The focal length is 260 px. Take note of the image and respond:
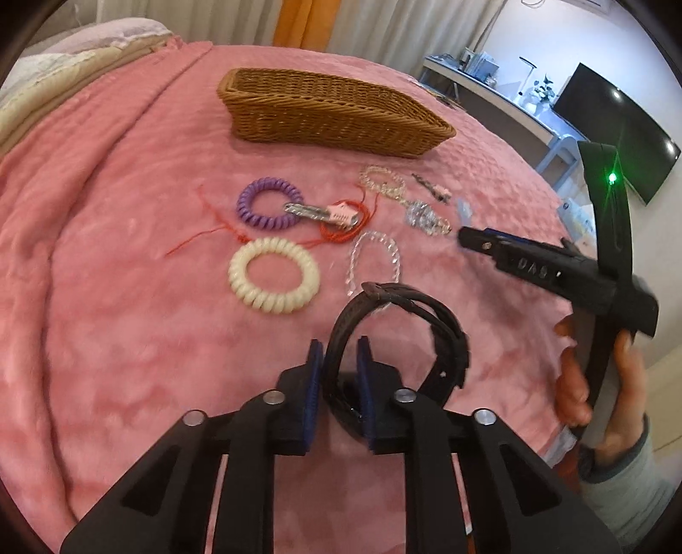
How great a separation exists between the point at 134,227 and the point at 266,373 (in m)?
0.14

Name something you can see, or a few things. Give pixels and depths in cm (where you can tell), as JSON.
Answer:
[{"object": "wicker basket", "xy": [333, 115], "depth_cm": 21.8}, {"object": "red cord bracelet", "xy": [365, 219]}, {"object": "purple coil tie", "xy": [269, 205]}, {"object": "white coil tie", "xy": [273, 277]}, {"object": "black strap", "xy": [401, 337], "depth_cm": 15.0}, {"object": "pink blanket", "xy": [128, 341], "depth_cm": 10.0}]

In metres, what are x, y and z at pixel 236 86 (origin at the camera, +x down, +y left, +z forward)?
(-0.254, 0.134, 0.250)

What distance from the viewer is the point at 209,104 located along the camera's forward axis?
28.0 cm

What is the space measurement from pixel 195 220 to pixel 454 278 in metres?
0.20

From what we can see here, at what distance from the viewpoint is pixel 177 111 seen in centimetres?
25.3

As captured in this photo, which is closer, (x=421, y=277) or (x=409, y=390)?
(x=409, y=390)

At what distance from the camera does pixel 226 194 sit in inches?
7.14

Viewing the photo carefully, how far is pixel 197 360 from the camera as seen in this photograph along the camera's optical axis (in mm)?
110

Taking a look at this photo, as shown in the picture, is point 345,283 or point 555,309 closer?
point 345,283

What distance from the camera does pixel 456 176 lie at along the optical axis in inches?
12.57

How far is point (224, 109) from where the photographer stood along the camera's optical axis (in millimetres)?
276

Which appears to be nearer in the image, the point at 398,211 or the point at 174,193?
the point at 174,193

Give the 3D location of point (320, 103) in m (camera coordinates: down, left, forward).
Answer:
(-0.164, 0.019, 0.200)

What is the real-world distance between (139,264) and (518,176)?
695 millimetres

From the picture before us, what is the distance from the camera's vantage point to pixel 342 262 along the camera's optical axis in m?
0.17

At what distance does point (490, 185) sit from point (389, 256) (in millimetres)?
297

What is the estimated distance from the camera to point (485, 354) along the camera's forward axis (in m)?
0.16
